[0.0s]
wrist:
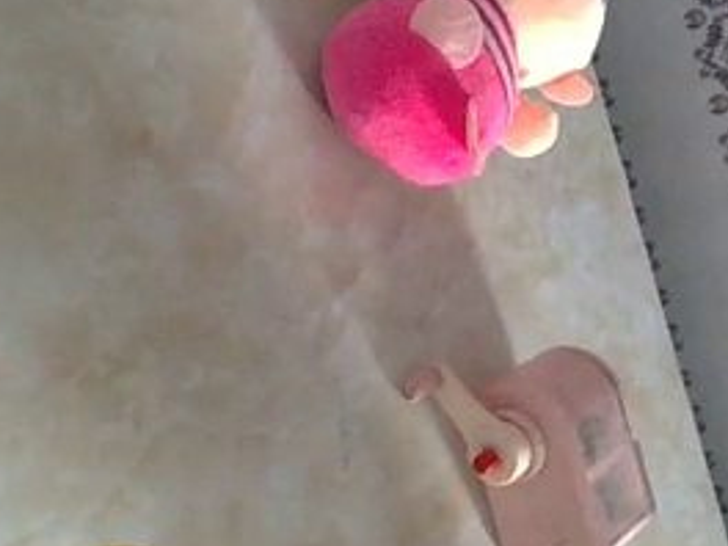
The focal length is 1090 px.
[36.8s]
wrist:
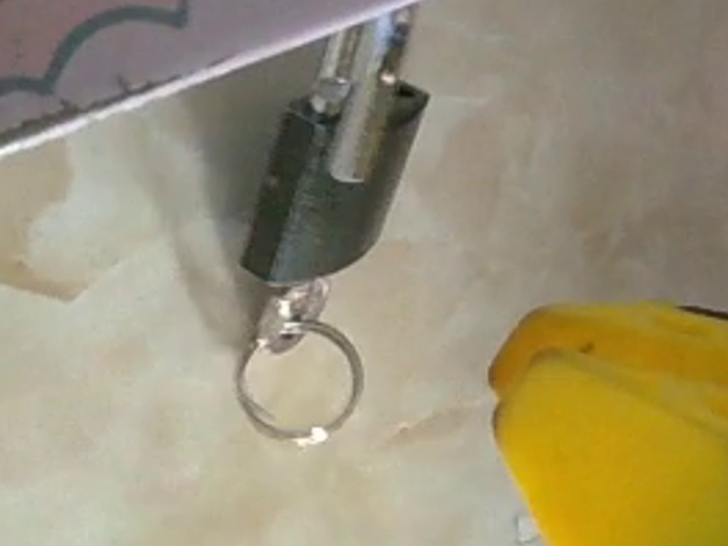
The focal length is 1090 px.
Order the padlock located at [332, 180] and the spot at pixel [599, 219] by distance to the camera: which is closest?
the padlock located at [332, 180]

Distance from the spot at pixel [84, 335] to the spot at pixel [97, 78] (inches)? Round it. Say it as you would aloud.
four inches

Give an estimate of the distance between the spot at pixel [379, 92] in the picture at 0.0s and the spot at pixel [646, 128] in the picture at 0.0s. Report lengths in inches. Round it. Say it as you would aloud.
fifteen inches

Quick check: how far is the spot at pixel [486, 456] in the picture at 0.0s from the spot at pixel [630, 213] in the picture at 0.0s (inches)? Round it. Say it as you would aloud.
eleven inches

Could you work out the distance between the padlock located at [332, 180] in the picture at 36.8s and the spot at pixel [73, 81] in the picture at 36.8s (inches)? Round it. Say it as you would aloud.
four inches

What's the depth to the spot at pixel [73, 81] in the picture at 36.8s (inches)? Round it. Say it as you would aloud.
three inches

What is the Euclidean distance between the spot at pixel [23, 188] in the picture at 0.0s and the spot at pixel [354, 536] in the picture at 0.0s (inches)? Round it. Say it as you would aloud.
eight inches

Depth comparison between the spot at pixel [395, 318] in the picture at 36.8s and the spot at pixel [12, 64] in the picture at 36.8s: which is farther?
the spot at pixel [395, 318] in the picture at 36.8s

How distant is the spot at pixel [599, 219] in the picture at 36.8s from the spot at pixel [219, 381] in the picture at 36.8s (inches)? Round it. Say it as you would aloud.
four inches

